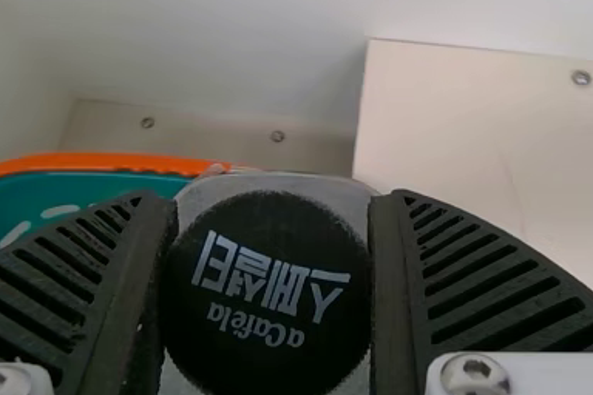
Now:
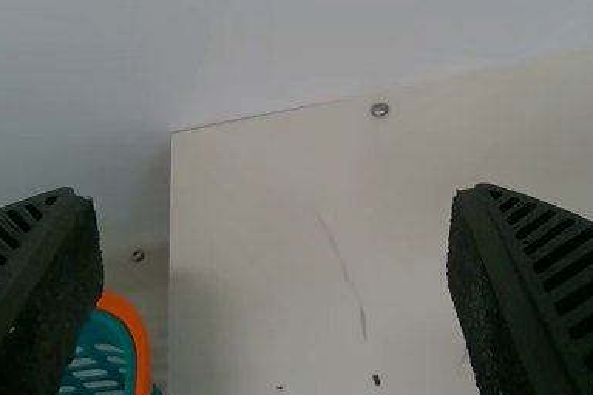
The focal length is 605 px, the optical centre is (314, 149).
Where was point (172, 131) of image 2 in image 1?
[369, 37]
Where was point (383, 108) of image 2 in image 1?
[585, 78]
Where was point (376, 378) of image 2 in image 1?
hidden
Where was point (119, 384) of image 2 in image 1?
hidden
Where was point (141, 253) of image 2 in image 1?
[283, 135]
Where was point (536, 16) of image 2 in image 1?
out of view
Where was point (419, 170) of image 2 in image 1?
out of view
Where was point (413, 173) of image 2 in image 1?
out of view
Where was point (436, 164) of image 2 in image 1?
out of view
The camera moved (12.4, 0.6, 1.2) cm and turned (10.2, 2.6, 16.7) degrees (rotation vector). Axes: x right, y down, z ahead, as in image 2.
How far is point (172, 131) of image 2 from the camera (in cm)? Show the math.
Same point in image 1: (369, 37)
Lens distortion: small
With the camera's turn undone = (369, 37) rotated by (-10.2, -2.6, -16.7) degrees = (323, 138)
Parallax in x = 323 - 172 = 151 px
Pixels from centre = 323 - 314 = 9 px
Depth = (focal length * move right - pixels from centre * move ahead) / parallax = (605 * 12.4 - 9 * 1.2) / 151 = (7502 - 10.8) / 151 = 7491.2 / 151 = 49.6 cm
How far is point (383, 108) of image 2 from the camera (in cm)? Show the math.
Same point in image 1: (585, 78)
Lens distortion: small
With the camera's turn undone = (585, 78) rotated by (-10.2, -2.6, -16.7) degrees = (534, 116)
Parallax in x = 534 - 383 = 151 px
Pixels from centre = 534 - 314 = 220 px
Depth = (focal length * move right - pixels from centre * move ahead) / parallax = (605 * 12.4 - 220 * 1.2) / 151 = (7502 - 264) / 151 = 7238 / 151 = 47.9 cm
